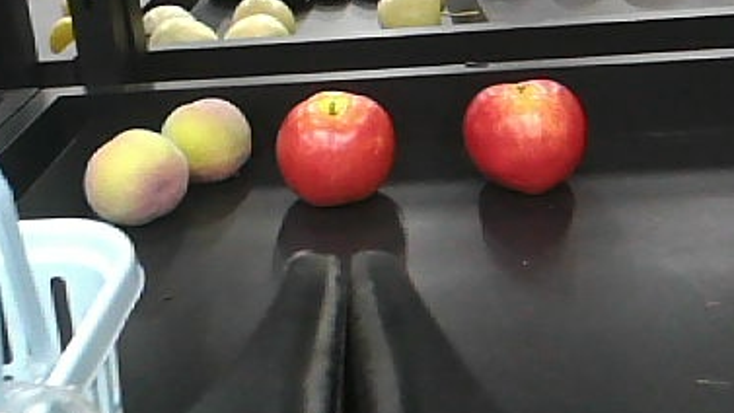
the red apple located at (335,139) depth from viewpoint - 76.1 cm.
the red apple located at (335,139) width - 9.5 cm.
